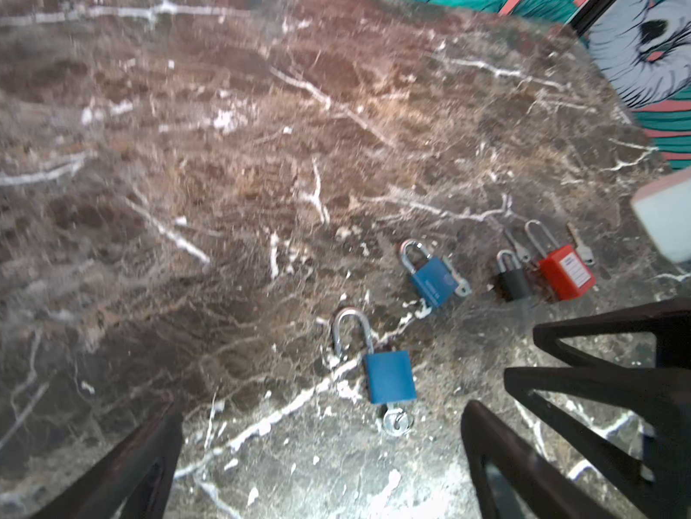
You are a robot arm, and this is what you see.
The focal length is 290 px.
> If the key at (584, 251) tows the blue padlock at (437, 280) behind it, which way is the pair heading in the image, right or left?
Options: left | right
right
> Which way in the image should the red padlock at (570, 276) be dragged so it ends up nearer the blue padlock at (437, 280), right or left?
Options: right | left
left
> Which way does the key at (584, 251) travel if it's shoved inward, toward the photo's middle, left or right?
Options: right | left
left
